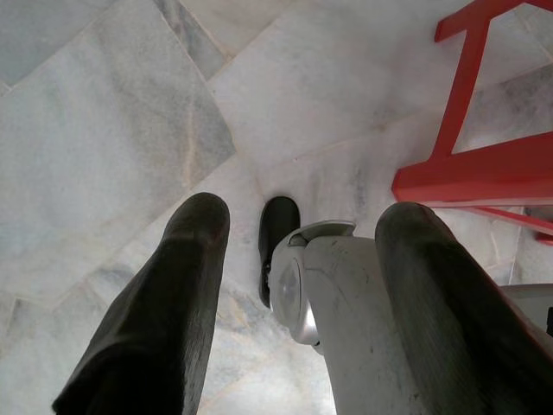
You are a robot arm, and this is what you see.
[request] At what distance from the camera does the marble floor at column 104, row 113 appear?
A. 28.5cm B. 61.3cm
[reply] B. 61.3cm
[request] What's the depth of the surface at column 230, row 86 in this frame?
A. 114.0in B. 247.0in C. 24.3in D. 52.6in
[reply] C. 24.3in
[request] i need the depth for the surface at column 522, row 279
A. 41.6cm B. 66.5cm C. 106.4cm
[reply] B. 66.5cm
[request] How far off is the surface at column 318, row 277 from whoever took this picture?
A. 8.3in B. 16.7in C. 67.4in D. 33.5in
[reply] A. 8.3in
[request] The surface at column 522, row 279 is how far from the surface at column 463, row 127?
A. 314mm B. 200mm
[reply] A. 314mm
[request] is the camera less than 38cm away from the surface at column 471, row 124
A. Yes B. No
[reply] B. No
